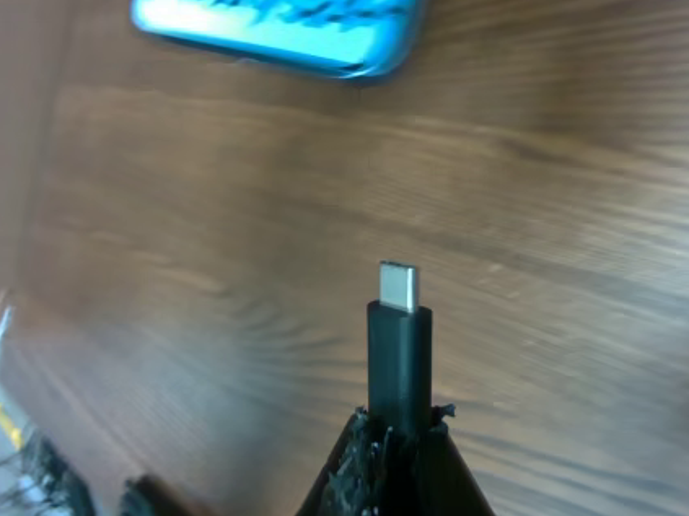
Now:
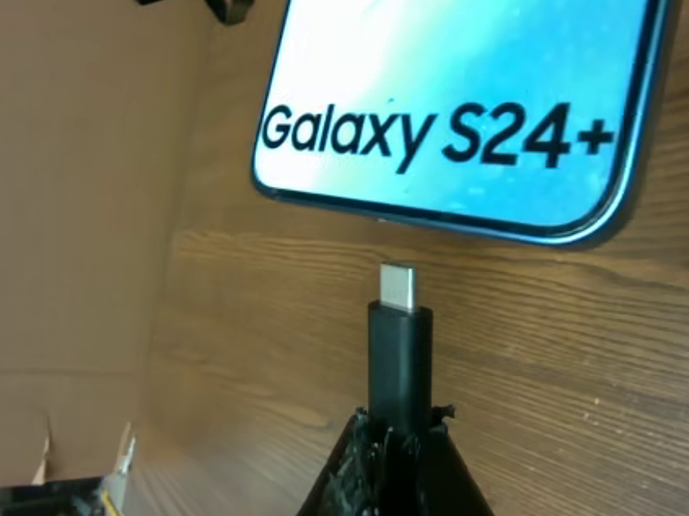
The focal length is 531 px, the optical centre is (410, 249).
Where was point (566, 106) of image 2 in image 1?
moved
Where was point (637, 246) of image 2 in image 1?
[551, 122]
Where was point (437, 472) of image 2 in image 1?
on the gripper
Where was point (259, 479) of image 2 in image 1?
[151, 345]
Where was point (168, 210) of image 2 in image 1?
[52, 60]
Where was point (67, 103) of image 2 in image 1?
out of view
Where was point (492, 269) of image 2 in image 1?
[410, 138]
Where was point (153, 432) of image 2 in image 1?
[33, 301]
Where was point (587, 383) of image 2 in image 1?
[488, 250]
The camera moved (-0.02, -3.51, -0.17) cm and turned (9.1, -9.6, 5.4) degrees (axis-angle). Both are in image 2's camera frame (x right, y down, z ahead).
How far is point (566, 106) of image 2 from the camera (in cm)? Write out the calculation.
In image 1: it moved, so can't triangulate
Depth ≈ 6.7 cm
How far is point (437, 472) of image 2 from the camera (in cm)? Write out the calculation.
In image 1: it moves with the camera, so can't triangulate
Depth ≈ 7.0 cm
